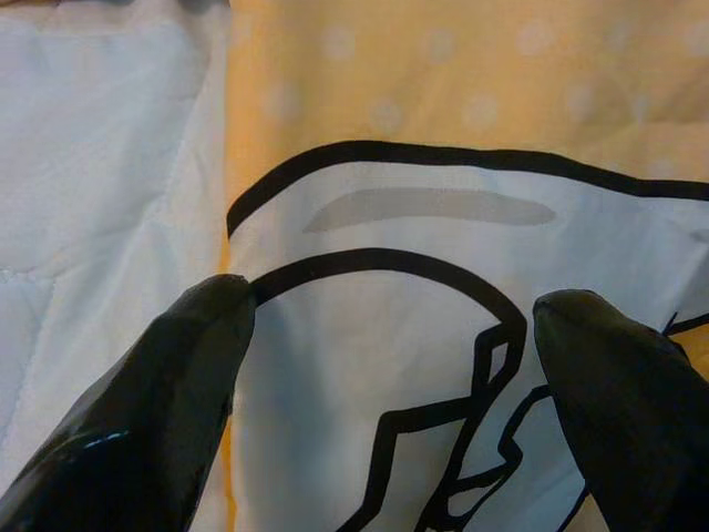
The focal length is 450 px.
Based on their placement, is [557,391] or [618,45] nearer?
[557,391]

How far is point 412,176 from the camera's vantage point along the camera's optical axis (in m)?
0.112

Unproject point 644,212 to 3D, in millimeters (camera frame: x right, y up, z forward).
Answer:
(81, 15, 127)

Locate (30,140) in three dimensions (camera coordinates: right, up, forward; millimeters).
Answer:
(-112, 43, 153)

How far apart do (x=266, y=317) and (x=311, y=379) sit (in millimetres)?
18

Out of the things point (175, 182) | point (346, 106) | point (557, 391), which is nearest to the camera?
point (557, 391)

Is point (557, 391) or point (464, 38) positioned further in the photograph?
point (464, 38)

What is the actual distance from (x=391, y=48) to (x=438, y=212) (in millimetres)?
43

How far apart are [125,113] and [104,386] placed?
121 mm

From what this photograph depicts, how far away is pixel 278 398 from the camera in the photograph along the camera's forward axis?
107 millimetres

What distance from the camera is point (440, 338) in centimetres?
11.2

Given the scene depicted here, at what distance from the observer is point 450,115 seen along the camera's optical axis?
0.375 ft

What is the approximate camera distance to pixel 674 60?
126 millimetres

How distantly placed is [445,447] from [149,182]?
0.114 meters

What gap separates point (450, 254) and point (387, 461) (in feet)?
0.176

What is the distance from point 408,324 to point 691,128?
10.0 centimetres

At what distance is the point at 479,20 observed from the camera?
0.381 feet

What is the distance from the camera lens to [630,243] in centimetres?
12.6

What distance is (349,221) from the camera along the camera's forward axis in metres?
0.109

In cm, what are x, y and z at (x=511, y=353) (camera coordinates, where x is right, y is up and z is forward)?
(3.9, -2.2, 11.6)

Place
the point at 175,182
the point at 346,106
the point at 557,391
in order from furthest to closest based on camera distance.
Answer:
the point at 175,182 → the point at 346,106 → the point at 557,391

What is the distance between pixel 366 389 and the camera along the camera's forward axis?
0.360ft
